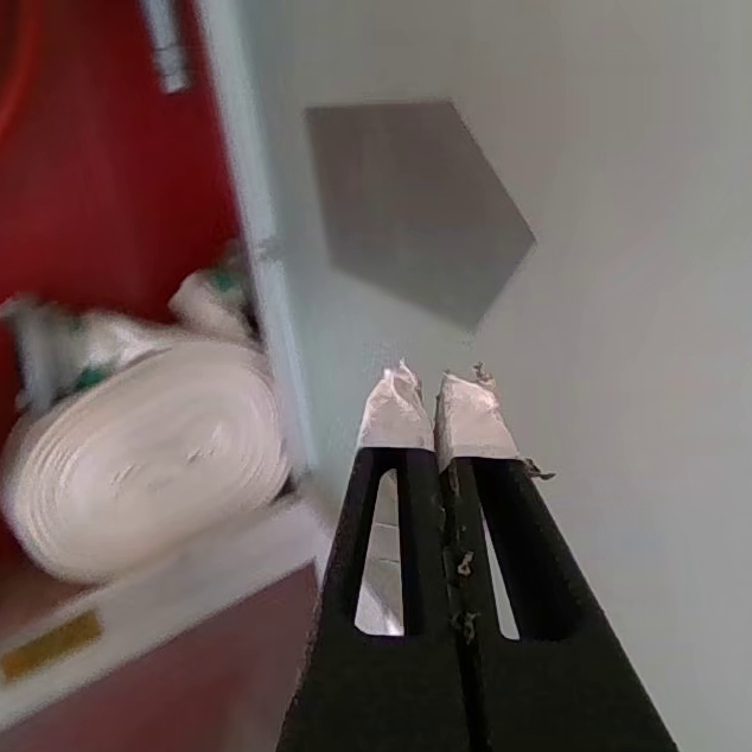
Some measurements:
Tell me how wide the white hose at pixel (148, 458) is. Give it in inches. ~6.7 in
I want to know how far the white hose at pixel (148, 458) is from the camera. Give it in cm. ~71.5 cm
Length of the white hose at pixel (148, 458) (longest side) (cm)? ~26.3 cm
